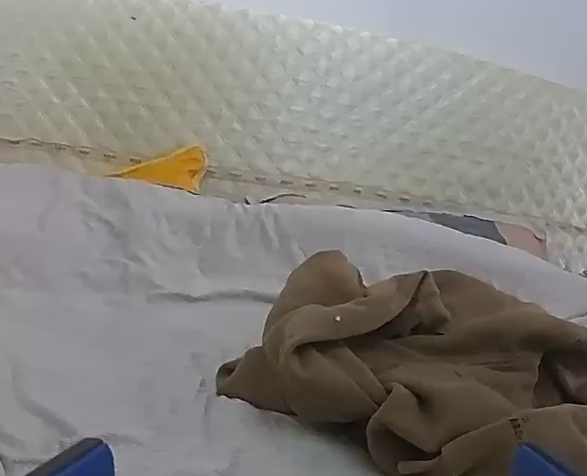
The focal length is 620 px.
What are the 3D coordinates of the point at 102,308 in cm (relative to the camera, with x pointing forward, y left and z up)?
(92.9, 29.4, -10.4)

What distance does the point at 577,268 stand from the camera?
1645mm

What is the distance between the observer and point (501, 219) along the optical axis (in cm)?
156.8

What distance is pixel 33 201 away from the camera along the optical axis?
1.068 metres

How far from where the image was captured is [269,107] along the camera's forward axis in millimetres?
1406

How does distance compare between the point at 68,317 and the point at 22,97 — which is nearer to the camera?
the point at 68,317

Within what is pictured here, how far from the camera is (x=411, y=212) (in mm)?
1491

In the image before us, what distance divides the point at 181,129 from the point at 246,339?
2.033ft

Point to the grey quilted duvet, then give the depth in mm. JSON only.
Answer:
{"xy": [0, 362], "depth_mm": 741}

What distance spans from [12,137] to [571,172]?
1.405 metres

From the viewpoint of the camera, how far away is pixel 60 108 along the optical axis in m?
1.313

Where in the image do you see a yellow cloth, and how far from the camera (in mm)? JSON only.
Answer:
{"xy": [167, 166], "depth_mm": 1321}

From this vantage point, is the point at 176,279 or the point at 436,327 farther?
the point at 176,279

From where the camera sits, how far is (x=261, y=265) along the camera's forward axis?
1.092 metres

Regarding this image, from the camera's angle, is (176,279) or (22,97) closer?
(176,279)

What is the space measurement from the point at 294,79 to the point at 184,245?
53.4 centimetres

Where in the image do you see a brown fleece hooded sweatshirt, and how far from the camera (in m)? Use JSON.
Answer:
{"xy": [434, 378], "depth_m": 0.718}

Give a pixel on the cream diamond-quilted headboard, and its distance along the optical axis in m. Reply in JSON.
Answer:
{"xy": [317, 112], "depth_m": 1.431}

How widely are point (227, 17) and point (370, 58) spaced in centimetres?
34.4

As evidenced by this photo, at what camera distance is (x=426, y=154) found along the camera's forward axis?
1498mm

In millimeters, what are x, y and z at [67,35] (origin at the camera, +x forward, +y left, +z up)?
(1288, 502, 460)
